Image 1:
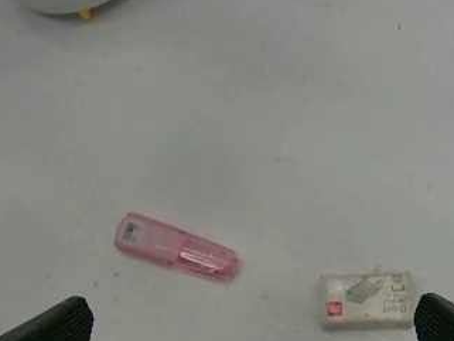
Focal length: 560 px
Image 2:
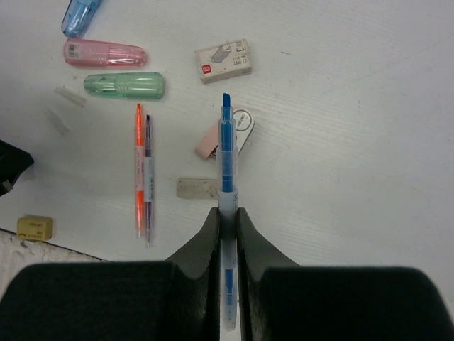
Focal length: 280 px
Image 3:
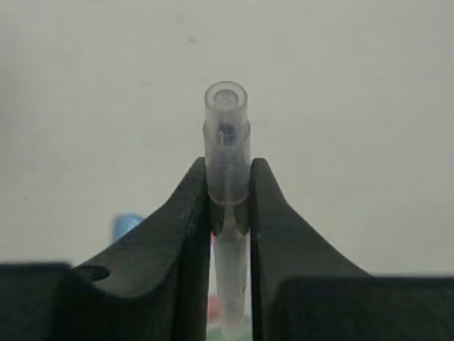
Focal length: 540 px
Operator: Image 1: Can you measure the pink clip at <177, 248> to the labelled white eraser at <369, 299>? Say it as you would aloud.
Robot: One hundred twenty-five millimetres.
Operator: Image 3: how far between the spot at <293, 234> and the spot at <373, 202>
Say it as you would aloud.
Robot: Four hundred eighty-two millimetres.
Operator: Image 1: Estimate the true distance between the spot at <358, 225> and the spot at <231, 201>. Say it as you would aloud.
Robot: Eighty-seven millimetres.
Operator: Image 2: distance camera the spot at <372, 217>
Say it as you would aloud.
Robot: Three hundred two millimetres.
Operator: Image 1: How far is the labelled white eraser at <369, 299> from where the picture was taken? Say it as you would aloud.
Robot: Three hundred fifteen millimetres.
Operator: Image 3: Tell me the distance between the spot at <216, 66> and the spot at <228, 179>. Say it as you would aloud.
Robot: Four hundred forty-four millimetres.
